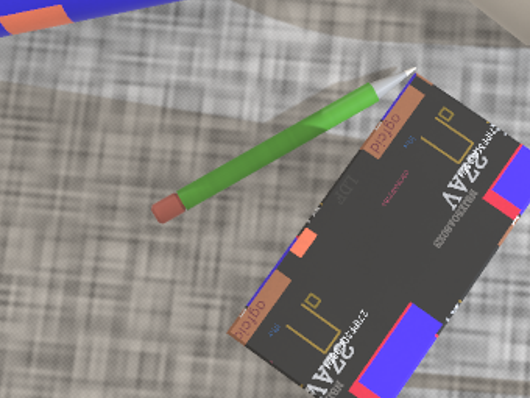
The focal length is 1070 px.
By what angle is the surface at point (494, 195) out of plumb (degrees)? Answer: 90
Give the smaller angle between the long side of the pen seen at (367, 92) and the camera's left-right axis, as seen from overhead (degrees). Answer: 30
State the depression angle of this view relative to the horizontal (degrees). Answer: 79
